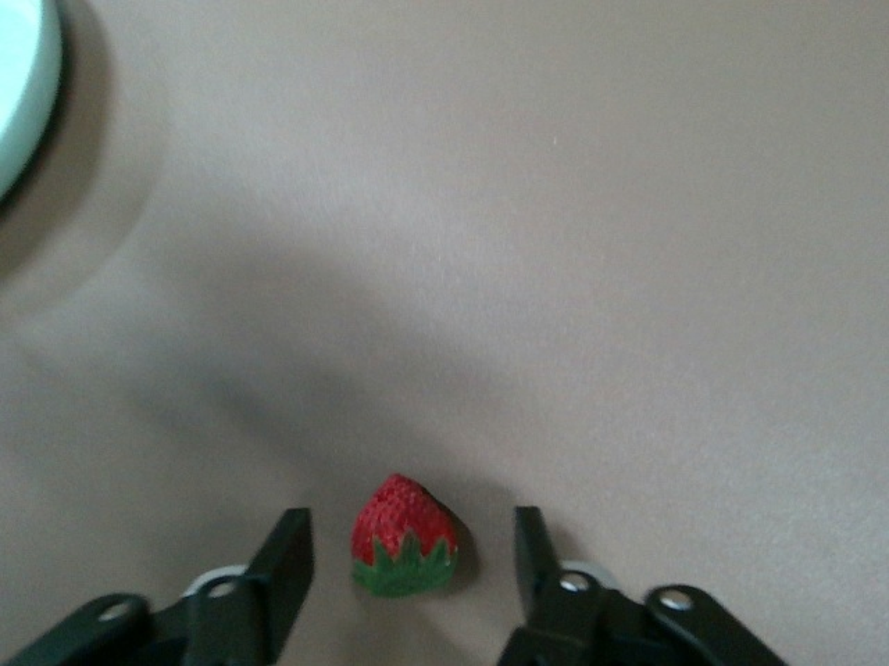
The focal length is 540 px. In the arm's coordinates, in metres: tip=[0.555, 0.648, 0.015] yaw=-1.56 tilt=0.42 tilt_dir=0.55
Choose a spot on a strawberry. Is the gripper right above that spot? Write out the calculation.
Strawberry: pixel (404, 557)
Spot straight below the gripper: (412, 530)
Gap right in the picture: about -0.001 m
Gap up in the picture: about -0.007 m
Picture right, in the arm's axes = (cos(yaw), sin(yaw)) = (cos(-1.56), sin(-1.56)) = (0.011, -1.000)
Picture up, in the arm's axes = (-sin(yaw), cos(yaw)) = (1.000, 0.011)
Move = gap right * picture right + gap up * picture up = -0.001 * (0.011, -1.000) + (-0.007) * (1.000, 0.011) = (-0.007, 0.001) m
Target = tip + move = (0.555, 0.648) + (-0.007, 0.001) = (0.548, 0.649) m
Length of the move = sqrt((-0.007)^2 + 0.001^2) = 0.007 m
Lined up (within 0.02 m)? 0.007 < 0.02, so yes
